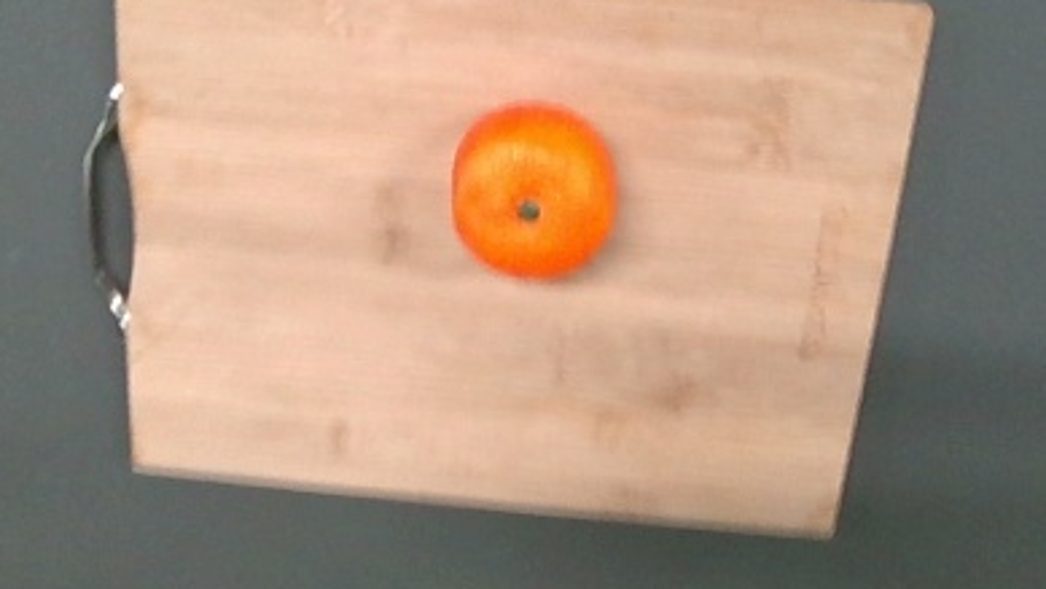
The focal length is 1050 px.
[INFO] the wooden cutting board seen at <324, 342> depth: 46.8cm.
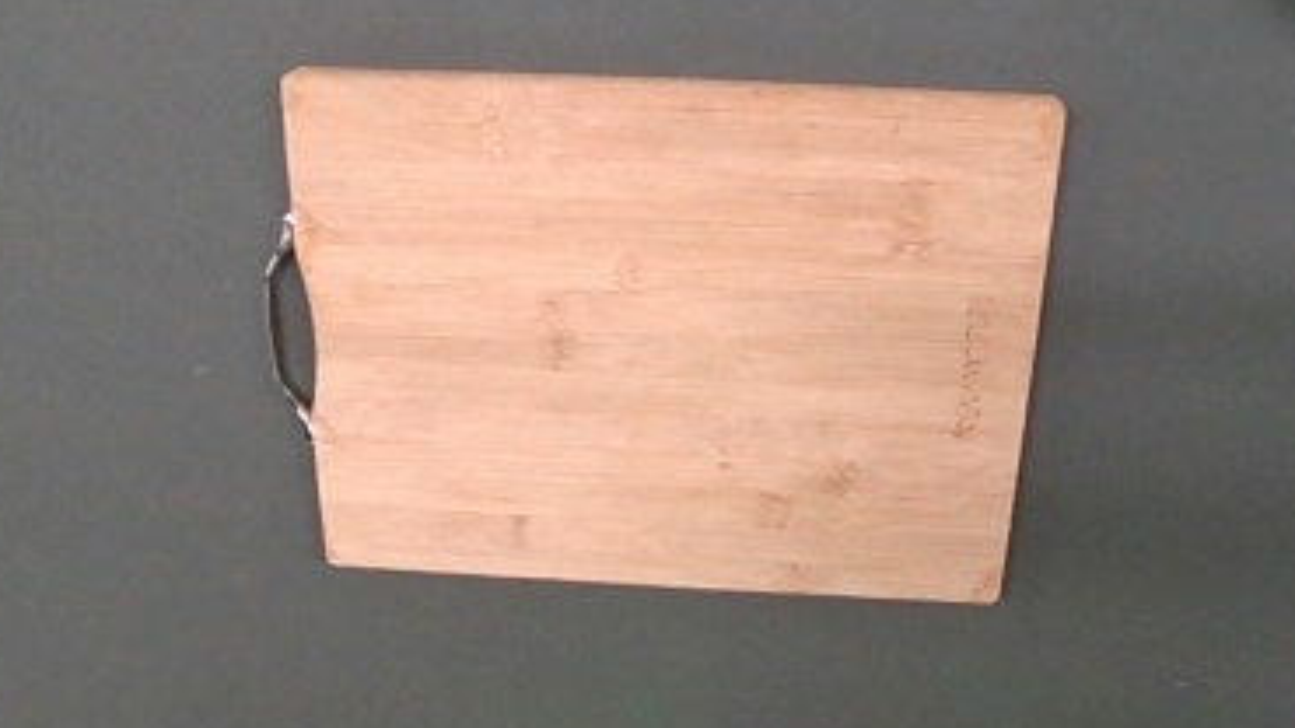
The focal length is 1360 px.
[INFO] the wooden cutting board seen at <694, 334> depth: 60.8cm.
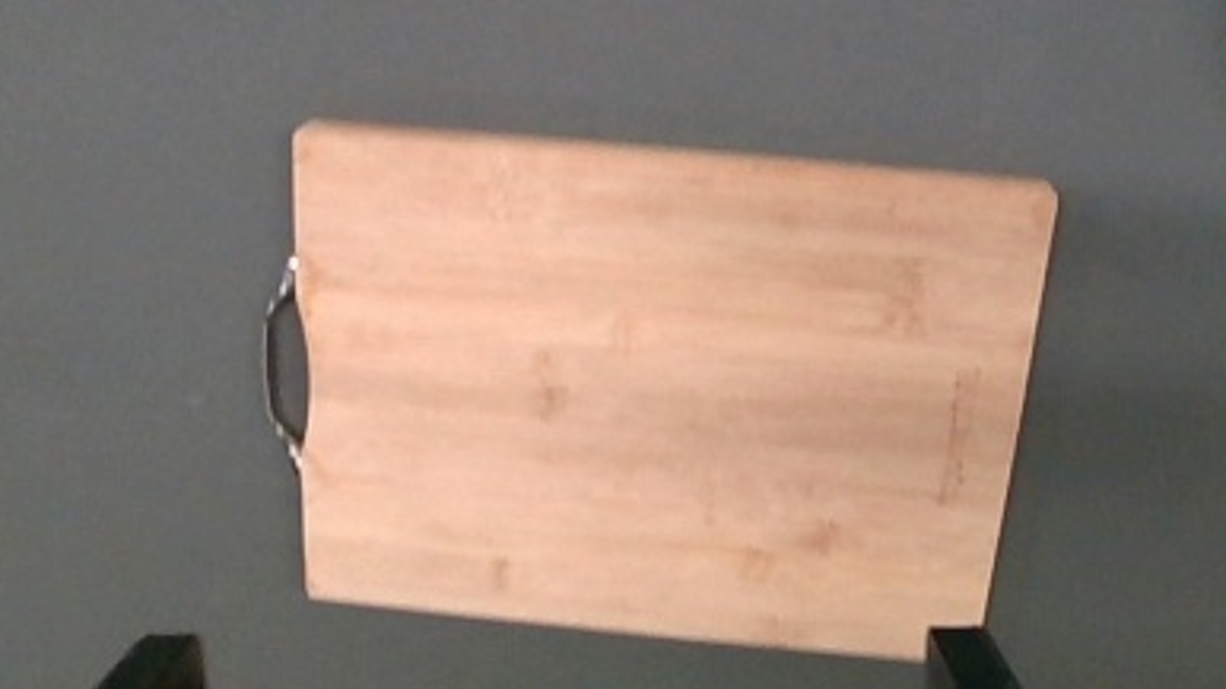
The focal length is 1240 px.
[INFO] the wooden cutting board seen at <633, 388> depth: 56.1cm.
